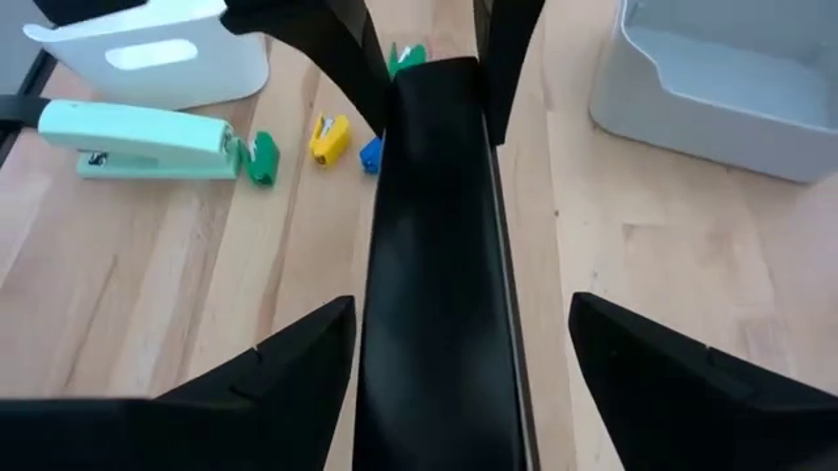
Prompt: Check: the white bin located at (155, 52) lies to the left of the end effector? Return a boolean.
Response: True

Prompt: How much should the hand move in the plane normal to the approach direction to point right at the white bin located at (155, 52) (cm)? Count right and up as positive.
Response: (-19.5, 7.4)

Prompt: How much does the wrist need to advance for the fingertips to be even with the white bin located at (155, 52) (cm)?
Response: 22.1

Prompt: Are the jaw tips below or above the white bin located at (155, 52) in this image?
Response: Below

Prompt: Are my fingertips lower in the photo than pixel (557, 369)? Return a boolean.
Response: False

